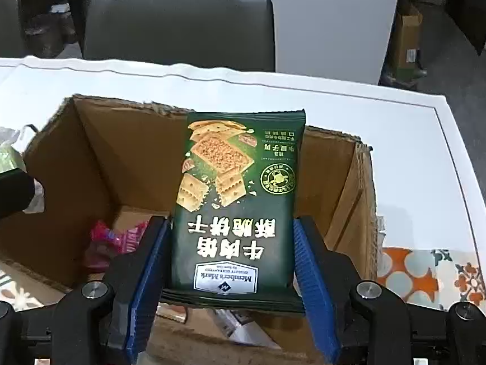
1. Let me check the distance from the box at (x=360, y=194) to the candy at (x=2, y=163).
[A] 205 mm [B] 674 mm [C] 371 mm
[A] 205 mm
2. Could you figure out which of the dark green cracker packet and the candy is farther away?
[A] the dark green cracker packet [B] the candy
[B] the candy
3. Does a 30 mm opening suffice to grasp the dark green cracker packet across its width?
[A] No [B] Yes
[A] No
